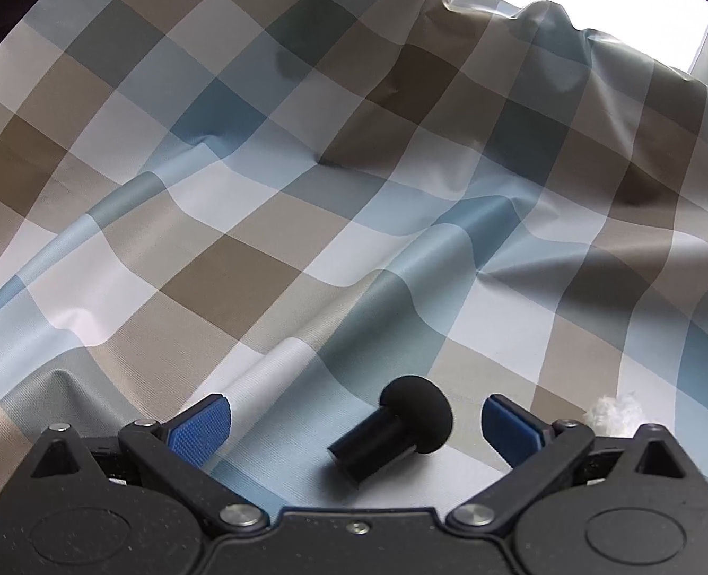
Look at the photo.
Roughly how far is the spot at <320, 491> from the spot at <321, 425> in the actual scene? 0.031 m
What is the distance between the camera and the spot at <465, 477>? 0.169 m
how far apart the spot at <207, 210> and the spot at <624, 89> 0.367 m
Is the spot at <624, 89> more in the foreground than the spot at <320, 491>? no
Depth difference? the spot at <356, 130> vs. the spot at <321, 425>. 0.145 m
